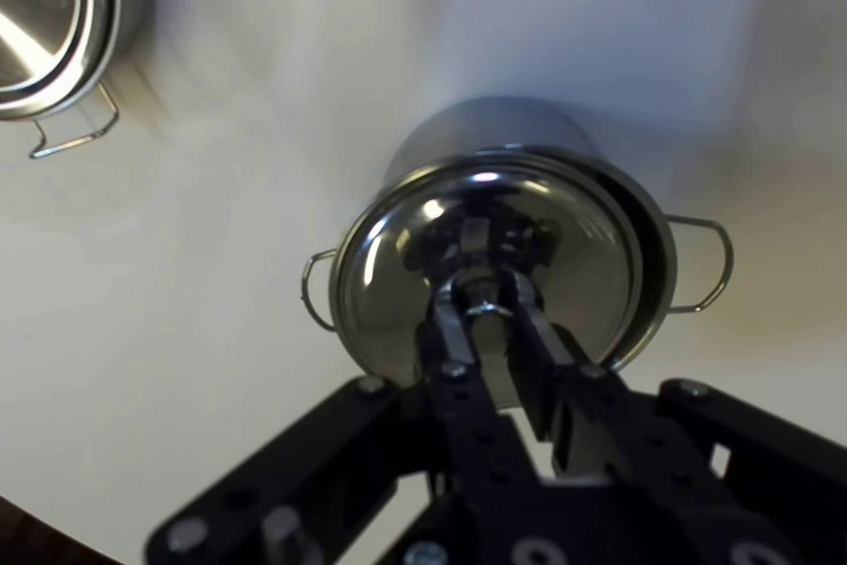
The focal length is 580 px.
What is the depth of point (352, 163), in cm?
23.4
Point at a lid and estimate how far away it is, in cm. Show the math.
Location: (507, 206)
Edges: (332, 281), (638, 244)
Size in the image = √((638 − 332)² + (281 − 244)²) = 308 px
Actual size ≈ 9.2 cm
Depth = focal length × actual size / size in the image = 580 × 9.2 / 308 = 17.3 cm
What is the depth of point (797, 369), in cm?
26.7
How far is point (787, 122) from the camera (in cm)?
21.0
